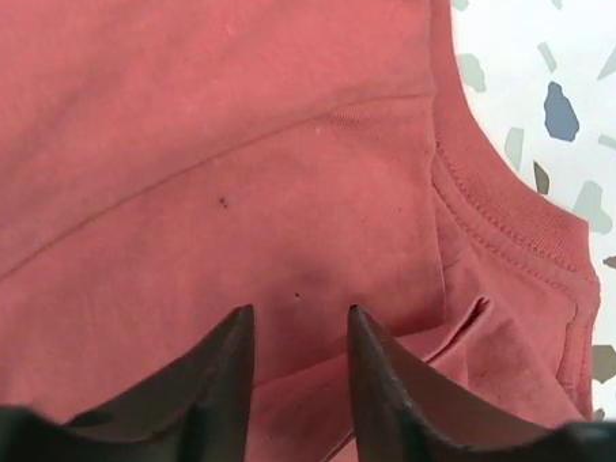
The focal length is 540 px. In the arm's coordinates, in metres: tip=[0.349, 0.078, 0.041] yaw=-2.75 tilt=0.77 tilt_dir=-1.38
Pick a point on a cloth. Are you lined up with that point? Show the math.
Cloth: at (138, 129)
Spot straight below the gripper: (287, 304)
Gap right in the picture ≈ -0.043 m
Gap up in the picture ≈ 0.053 m
Picture right, in the arm's axes = (cos(yaw), sin(yaw)) = (cos(-2.75), sin(-2.75)) = (-0.924, -0.382)
Picture up, in the arm's axes = (-sin(yaw), cos(yaw)) = (0.382, -0.924)
Move = gap right * picture right + gap up * picture up = -0.043 * (-0.924, -0.382) + 0.053 * (0.382, -0.924) = (0.060, -0.033) m
Goal = tip + move = (0.349, 0.078) + (0.060, -0.033) = (0.409, 0.045) m
Length of the move = sqrt(0.060^2 + (-0.033)^2) = 0.068 m
Lined up (within 0.02 m)? 0.068 >= 0.02, so no
